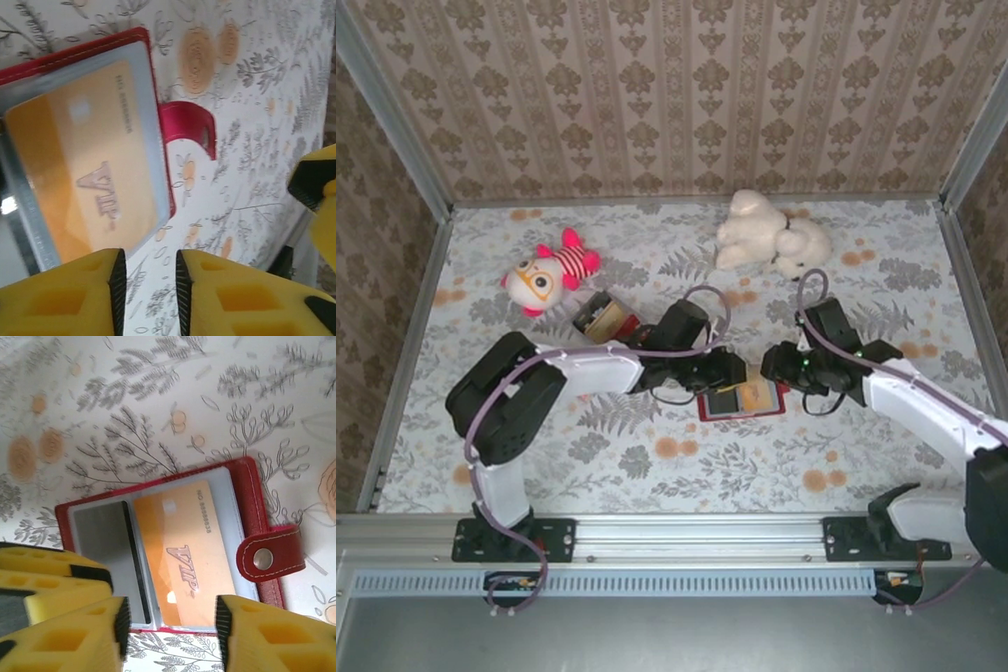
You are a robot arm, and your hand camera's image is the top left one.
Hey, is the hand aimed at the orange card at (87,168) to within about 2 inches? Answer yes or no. Yes
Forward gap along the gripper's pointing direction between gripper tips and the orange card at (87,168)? 3.9 centimeters ahead.
